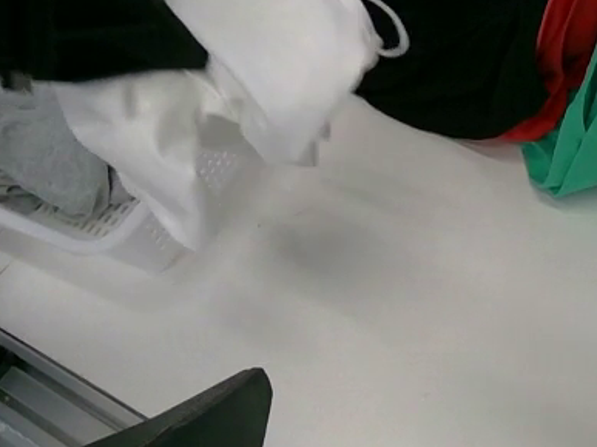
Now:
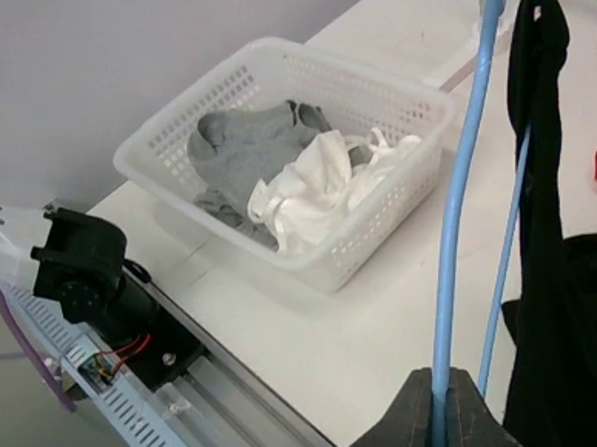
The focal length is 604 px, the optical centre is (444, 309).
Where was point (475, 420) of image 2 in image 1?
on the gripper
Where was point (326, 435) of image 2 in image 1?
hidden
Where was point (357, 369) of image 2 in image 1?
[199, 353]
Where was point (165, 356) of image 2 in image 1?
out of view
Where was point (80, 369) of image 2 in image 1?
out of view
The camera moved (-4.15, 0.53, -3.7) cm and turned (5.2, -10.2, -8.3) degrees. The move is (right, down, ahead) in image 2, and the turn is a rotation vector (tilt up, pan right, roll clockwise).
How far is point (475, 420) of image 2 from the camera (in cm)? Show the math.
Same point in image 1: it moves with the camera, so can't triangulate
Depth ≈ 10.6 cm
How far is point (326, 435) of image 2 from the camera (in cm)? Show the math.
Same point in image 1: hidden, so can't triangulate
Depth ≈ 55.9 cm
